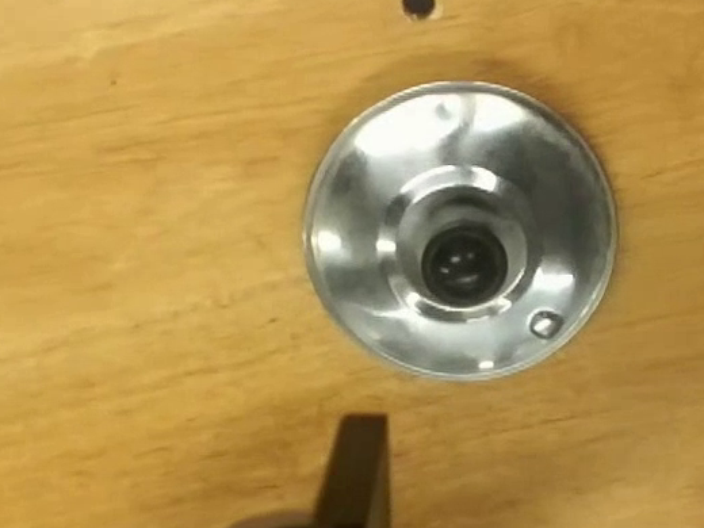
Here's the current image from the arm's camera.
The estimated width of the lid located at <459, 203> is 0.09 m.
